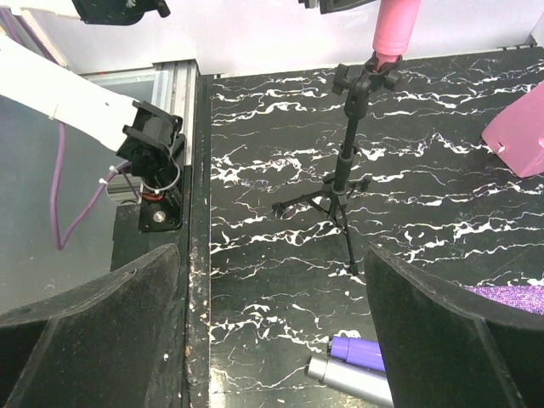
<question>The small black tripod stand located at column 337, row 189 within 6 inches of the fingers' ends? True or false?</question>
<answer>False</answer>
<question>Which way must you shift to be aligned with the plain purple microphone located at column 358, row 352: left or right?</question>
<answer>right</answer>
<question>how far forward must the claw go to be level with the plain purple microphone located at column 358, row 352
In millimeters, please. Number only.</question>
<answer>48</answer>
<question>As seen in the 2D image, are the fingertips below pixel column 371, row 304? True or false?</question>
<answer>False</answer>
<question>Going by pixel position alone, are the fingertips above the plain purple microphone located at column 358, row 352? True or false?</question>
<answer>True</answer>
